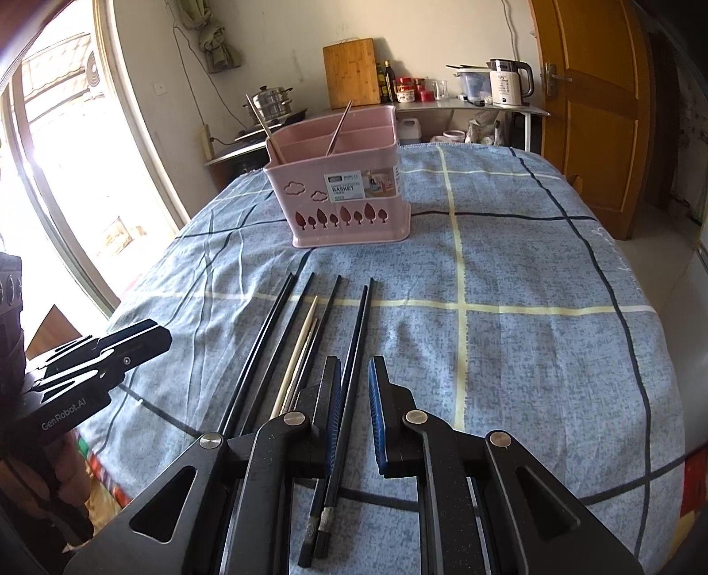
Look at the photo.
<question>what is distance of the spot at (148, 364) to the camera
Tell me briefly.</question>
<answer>Maybe 24.4 cm.</answer>
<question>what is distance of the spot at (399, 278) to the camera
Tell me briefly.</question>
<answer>Maybe 25.5 cm.</answer>
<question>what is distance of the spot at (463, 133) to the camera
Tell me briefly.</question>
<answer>Maybe 128.3 cm.</answer>
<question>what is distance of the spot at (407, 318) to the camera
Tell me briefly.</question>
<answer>Maybe 21.9 cm.</answer>
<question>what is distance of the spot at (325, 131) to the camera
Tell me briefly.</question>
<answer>Maybe 30.1 cm.</answer>
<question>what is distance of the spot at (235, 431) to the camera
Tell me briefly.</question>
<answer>Maybe 17.9 cm.</answer>
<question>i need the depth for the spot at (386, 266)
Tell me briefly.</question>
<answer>27.1 cm, roughly.</answer>
